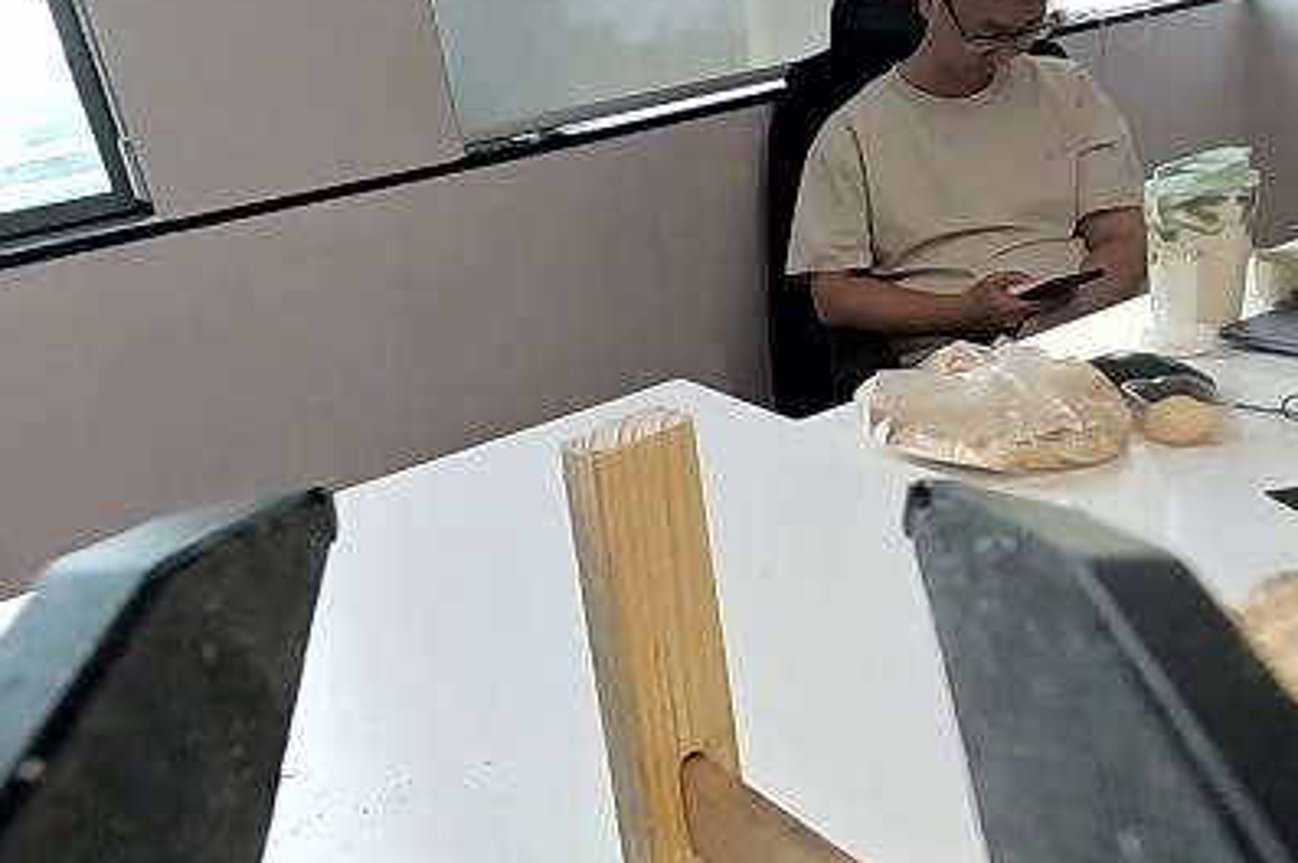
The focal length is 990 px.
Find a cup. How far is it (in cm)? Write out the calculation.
Location: (1201, 233)
Edge pixels: (1201, 155), (1201, 328)
Apparent size = 328 - 155 = 173 px
Real size ≈ 14.6 cm
Depth = focal length * real size / apparent size = 990 * 14.6 / 173 = 83.5 cm
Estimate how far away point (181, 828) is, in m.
0.075
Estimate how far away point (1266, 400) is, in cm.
73.1
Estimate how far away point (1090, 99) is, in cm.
138.6
